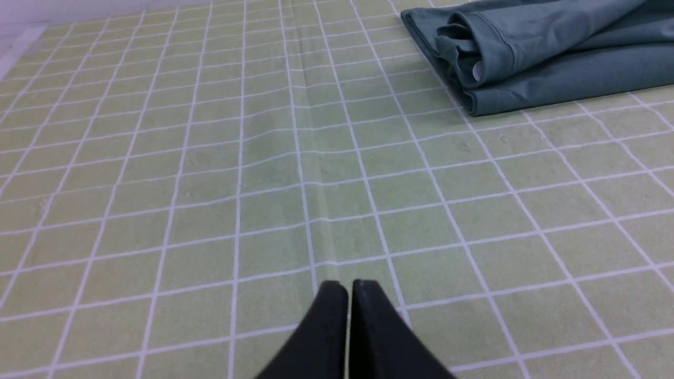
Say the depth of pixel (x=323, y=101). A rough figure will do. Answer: roughly 445 millimeters
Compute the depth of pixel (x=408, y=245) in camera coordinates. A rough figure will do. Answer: roughly 298 millimeters
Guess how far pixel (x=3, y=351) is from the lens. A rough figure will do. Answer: roughly 266 millimeters
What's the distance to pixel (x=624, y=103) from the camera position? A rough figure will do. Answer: roughly 392 millimeters
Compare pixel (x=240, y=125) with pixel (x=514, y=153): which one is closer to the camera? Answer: pixel (x=514, y=153)
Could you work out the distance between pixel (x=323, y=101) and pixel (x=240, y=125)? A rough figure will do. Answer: roughly 80 millimeters
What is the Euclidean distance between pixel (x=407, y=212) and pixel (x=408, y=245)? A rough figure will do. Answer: roughly 30 millimeters
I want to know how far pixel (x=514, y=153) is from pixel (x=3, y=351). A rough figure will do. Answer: roughly 353 millimeters
